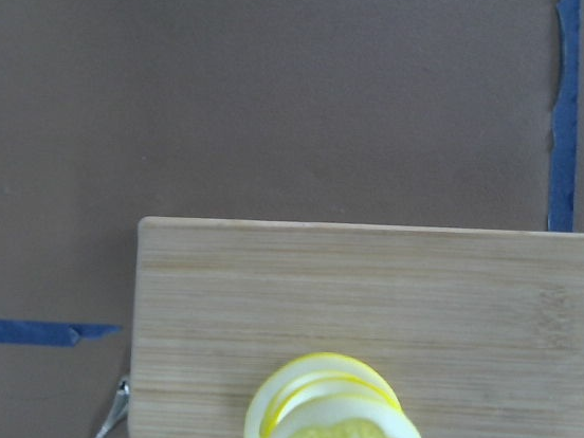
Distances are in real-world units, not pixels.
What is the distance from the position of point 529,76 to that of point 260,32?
112 mm

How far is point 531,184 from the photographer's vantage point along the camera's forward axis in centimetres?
19.8

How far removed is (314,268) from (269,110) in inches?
2.76

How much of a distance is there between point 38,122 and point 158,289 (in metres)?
0.093

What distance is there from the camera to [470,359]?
0.589ft

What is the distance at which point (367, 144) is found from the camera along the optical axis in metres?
0.203

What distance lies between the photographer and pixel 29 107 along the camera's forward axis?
21.2cm

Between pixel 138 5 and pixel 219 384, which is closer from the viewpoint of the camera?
pixel 219 384

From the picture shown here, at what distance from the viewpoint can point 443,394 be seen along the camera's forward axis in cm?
18.0

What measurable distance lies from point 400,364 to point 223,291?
0.072m

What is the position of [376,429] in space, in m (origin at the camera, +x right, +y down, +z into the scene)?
(0.020, 0.050, 0.115)

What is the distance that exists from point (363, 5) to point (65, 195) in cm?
14.9

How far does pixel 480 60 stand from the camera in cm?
20.2

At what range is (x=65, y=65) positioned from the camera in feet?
0.695

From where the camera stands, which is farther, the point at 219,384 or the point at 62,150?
the point at 62,150

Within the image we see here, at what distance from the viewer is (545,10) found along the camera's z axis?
0.659ft

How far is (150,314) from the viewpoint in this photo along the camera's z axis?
186mm

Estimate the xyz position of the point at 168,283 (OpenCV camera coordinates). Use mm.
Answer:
(-47, 24, 186)

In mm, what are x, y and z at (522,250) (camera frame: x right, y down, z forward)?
(85, 12, 180)

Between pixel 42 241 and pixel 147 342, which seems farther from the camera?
pixel 42 241

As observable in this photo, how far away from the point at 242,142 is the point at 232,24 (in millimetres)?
50
